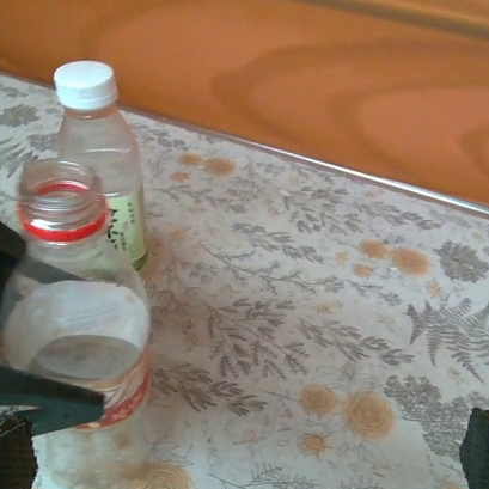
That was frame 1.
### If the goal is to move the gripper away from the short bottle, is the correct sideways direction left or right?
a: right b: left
a: right

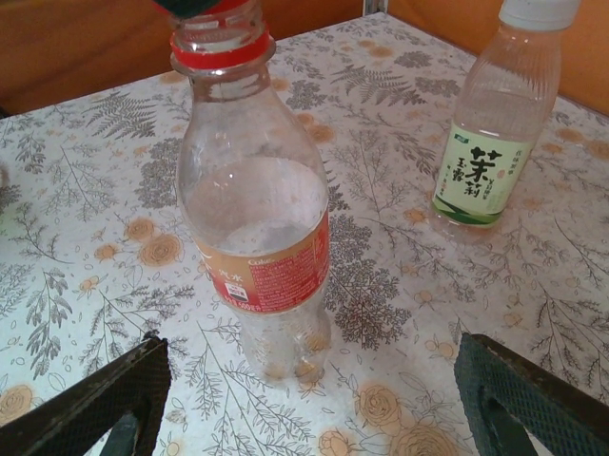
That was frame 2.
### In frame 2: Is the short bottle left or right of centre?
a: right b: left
a: right

